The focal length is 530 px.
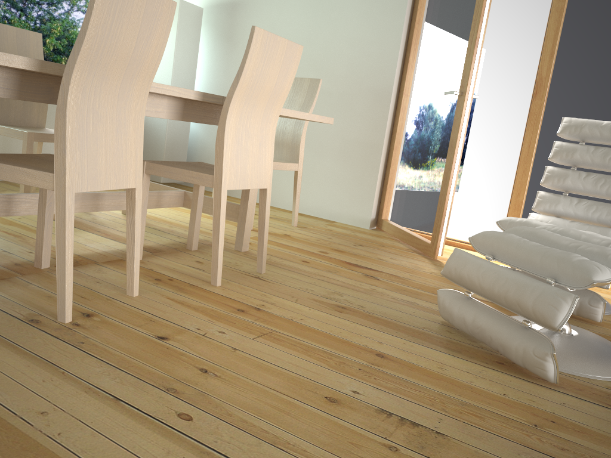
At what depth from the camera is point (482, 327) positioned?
1.84 metres

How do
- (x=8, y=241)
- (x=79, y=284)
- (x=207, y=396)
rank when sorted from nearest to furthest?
(x=207, y=396)
(x=79, y=284)
(x=8, y=241)

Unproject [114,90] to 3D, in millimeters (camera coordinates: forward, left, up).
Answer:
(1646, 593, 382)

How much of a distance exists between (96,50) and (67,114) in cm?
20

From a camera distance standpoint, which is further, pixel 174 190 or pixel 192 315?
pixel 174 190

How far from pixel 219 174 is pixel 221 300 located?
0.49 meters

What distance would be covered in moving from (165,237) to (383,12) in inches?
90.5

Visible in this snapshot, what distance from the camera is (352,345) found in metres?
1.73

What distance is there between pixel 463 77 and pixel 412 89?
70cm

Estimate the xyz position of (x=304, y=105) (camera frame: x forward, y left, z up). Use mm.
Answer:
(3573, 6, 725)

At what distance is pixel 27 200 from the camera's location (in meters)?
2.23

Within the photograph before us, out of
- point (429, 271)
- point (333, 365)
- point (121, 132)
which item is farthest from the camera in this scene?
point (429, 271)

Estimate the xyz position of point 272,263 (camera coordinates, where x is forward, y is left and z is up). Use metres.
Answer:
(2.60, 0.16, -0.25)

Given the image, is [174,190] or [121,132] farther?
[174,190]

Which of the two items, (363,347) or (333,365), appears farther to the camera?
(363,347)

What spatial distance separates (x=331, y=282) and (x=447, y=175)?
1.17m

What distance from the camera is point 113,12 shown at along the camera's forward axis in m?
1.49

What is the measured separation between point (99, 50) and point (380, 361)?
1.24 metres

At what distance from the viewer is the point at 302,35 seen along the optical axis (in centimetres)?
419

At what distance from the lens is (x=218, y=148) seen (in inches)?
81.4

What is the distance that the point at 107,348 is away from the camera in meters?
1.45

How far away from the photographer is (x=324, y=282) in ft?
7.91

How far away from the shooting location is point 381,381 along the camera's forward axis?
4.93 feet
